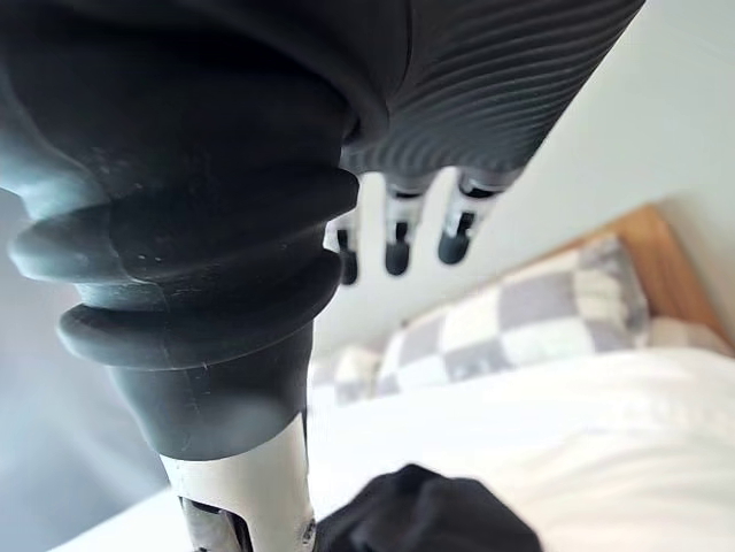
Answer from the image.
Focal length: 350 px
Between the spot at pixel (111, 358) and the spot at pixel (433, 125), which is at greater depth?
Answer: The spot at pixel (433, 125).
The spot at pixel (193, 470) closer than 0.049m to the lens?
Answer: no
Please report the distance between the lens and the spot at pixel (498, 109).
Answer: The spot at pixel (498, 109) sits about 0.081m away.
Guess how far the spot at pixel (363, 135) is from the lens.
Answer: It's about 0.073m away.
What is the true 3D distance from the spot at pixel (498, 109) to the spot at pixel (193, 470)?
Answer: My estimate is 0.108m.
